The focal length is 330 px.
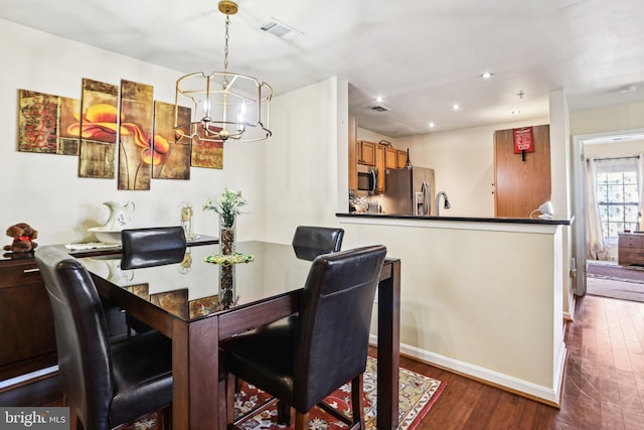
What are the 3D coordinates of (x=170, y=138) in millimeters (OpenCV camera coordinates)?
(-1455, -735, 3188)

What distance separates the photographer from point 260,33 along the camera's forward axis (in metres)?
2.47

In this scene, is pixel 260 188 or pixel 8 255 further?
pixel 260 188

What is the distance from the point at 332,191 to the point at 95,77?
225 centimetres

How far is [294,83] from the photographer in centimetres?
351

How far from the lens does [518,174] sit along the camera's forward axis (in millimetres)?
4199

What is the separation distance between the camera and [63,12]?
2221 millimetres

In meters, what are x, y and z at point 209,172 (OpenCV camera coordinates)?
(-1.19, -0.45, 3.51)

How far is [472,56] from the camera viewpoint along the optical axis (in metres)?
2.86

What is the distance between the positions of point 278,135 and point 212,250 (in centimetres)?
200

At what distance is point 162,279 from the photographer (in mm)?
1521

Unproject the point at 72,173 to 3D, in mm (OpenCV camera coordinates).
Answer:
(-1959, -324, 2609)

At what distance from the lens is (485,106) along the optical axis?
14.1 ft

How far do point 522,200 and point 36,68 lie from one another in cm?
503

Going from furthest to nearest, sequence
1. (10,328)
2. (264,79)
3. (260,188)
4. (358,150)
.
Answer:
(358,150) → (260,188) → (264,79) → (10,328)

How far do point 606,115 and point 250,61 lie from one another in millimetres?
4341

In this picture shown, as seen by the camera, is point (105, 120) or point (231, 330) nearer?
point (231, 330)

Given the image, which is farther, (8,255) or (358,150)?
(358,150)

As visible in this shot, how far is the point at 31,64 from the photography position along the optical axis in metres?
2.42

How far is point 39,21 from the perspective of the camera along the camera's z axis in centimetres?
233

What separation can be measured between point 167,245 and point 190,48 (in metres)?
1.62

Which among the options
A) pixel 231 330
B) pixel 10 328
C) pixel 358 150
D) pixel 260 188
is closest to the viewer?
pixel 231 330

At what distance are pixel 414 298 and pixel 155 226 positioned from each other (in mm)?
2405
